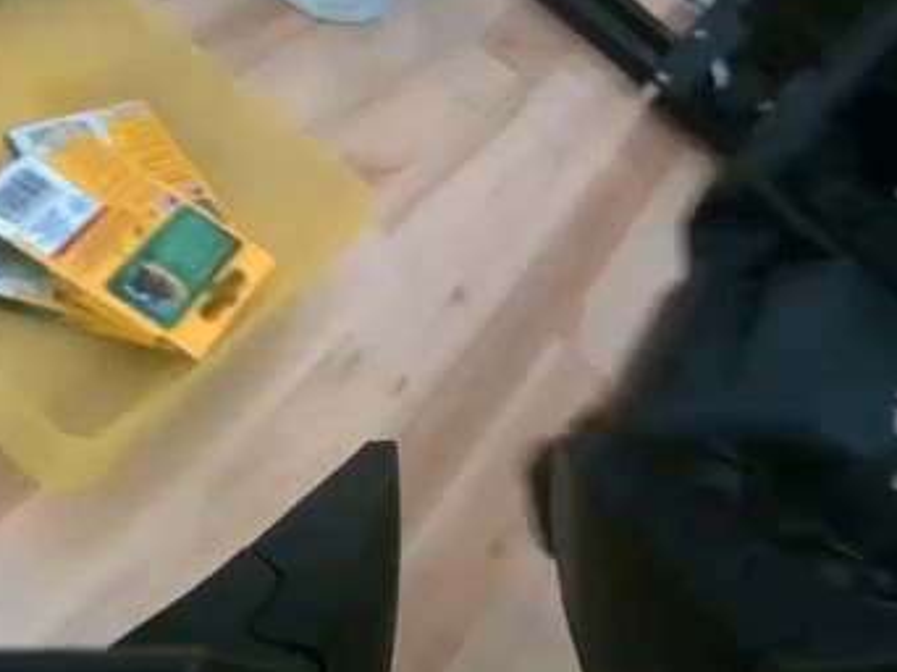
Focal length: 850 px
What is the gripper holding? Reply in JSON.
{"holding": null}
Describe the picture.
A dark two-fingered gripper is over a light wooden surface, with a yellow bin of small printed yellow-orange boxes on the left and blurry black equipment on the right.
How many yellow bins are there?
One yellow bin
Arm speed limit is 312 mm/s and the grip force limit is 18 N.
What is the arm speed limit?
The arm speed limit is 312 mm/s.
Looking at this frame, how far are the fingertips from the small yellow-orange printed boxes at <98, 227>? In cm, please. Leave out the unit.
30.5
